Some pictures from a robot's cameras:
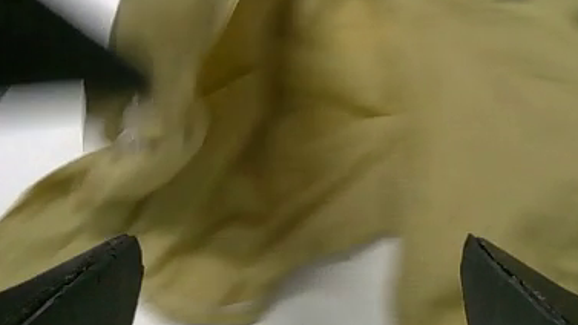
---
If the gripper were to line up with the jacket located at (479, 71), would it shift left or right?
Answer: I'm going with right.
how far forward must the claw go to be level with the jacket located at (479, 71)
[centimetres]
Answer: That'd be 20.1 cm.
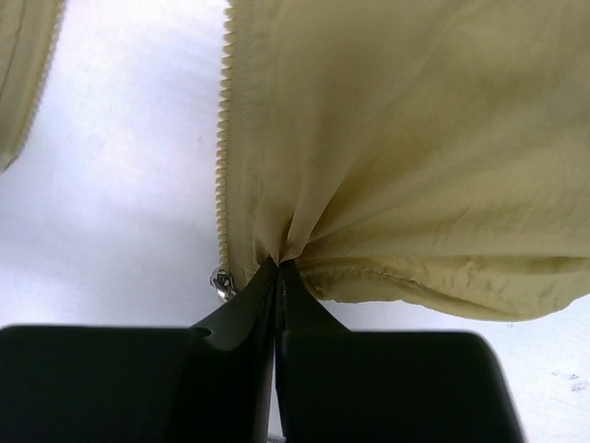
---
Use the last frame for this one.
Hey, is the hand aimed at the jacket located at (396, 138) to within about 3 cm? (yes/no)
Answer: no
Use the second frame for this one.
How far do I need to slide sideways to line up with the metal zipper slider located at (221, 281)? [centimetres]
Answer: Looks like 2.6 cm to the left.
